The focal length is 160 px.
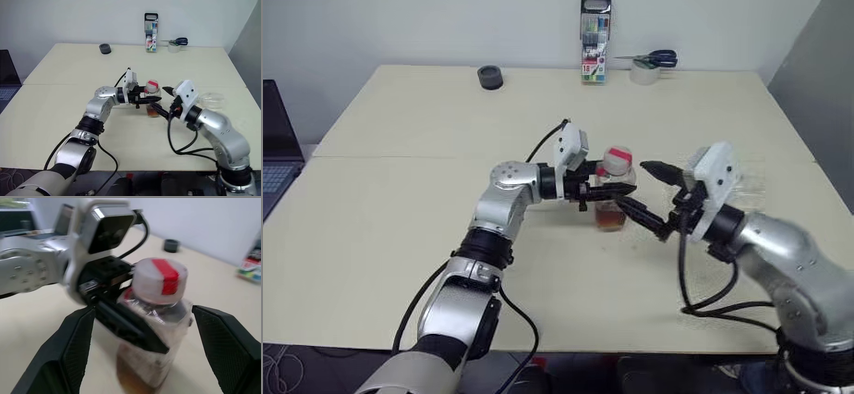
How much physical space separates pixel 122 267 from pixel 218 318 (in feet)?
0.39

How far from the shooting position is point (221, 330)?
0.07m

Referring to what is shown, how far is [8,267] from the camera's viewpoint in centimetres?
17.4

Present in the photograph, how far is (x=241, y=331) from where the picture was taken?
69 mm

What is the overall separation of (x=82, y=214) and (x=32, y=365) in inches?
4.60

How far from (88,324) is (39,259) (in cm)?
14.5

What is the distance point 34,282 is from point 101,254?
99 mm

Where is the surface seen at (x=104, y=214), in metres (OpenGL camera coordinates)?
(-0.019, 0.065, -0.126)

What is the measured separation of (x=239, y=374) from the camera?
0.06 metres

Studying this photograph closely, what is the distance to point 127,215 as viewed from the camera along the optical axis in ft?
0.46

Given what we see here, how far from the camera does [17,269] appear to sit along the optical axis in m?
0.18

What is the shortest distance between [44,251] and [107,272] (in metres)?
0.09

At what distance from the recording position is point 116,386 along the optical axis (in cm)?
21.3

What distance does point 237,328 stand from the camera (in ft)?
0.23

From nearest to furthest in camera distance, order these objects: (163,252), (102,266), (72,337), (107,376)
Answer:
(72,337), (102,266), (107,376), (163,252)

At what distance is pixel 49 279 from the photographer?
21.1 cm

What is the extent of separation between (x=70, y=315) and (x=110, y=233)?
9.3cm

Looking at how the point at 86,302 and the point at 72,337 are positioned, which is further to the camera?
the point at 86,302

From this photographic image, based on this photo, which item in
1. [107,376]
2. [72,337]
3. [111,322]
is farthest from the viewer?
[107,376]

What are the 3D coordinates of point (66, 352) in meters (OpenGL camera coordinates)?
(-0.023, -0.021, -0.060)

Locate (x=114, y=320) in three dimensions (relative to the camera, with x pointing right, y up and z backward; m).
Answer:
(-0.011, -0.019, -0.128)

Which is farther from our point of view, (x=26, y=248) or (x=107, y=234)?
(x=26, y=248)
